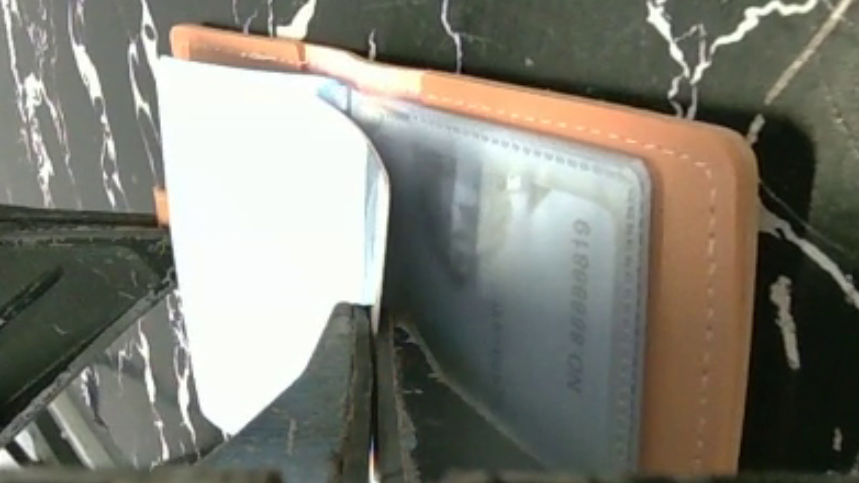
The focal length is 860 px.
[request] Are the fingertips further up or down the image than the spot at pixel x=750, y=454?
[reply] up
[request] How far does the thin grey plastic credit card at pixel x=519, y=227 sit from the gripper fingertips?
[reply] 1.4 in
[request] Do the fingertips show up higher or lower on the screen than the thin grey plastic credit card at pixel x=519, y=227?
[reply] lower
